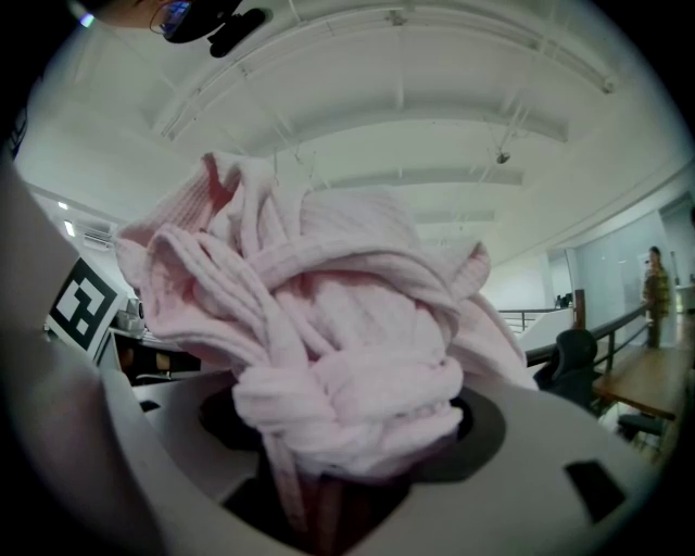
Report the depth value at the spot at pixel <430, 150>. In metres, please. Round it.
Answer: Roughly 2.1 m.
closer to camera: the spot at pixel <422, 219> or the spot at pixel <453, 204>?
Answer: The spot at pixel <453, 204>.
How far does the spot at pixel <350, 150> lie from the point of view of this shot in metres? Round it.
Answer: Roughly 2.2 m.
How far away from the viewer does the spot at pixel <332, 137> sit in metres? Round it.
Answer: Roughly 1.9 m.
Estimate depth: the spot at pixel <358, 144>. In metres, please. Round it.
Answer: Roughly 2.1 m.
